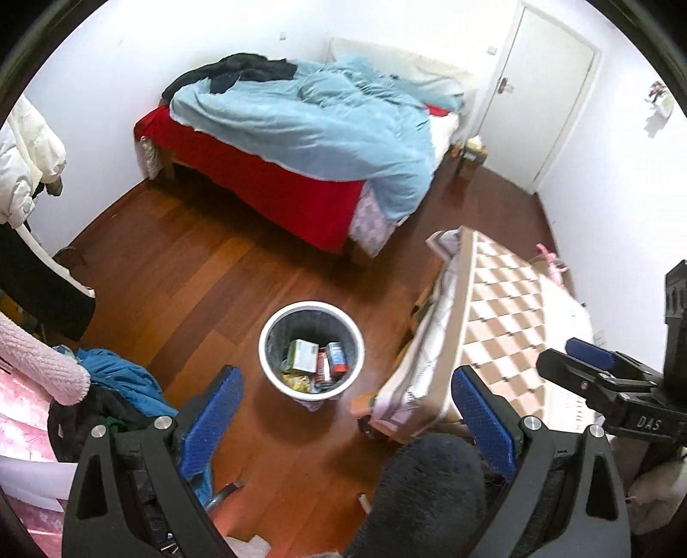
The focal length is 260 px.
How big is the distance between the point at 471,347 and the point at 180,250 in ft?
3.939

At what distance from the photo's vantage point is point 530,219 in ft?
6.125

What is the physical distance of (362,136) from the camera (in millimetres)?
709

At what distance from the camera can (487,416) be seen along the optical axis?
0.080 metres

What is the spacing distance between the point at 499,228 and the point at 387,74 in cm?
186.6

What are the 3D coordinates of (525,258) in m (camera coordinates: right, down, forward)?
(1.216, -0.225, 1.474)

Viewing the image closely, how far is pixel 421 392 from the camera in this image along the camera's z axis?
42.1 centimetres

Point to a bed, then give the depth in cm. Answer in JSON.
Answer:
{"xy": [266, 189], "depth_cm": 96.6}

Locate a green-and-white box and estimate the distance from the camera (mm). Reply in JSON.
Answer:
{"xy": [303, 355], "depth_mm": 721}

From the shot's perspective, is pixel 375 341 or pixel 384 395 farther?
pixel 375 341

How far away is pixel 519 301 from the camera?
1.956ft

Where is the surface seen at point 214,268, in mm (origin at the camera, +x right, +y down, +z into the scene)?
(-560, -101, 1015)

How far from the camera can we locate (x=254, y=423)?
71.0 cm

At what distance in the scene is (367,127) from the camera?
29.72 inches

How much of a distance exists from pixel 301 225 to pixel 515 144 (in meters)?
2.489

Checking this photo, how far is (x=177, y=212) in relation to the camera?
116.8cm

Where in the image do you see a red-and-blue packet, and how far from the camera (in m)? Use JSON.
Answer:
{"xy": [336, 356], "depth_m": 0.704}

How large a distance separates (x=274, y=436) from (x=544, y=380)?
2.510 feet

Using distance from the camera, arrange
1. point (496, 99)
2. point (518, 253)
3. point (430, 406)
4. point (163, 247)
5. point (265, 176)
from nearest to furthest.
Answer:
point (430, 406), point (265, 176), point (163, 247), point (518, 253), point (496, 99)

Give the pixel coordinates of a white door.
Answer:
(545, 86)

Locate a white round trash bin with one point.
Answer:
[275, 369]

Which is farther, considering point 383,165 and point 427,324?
point 383,165
